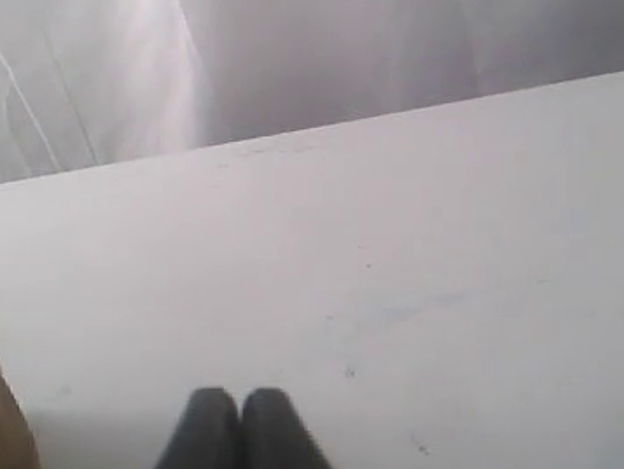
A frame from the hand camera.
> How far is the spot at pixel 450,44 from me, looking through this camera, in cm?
~78.1 cm
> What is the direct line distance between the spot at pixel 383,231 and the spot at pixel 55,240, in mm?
~288 mm
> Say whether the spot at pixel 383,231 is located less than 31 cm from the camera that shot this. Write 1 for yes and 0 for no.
0
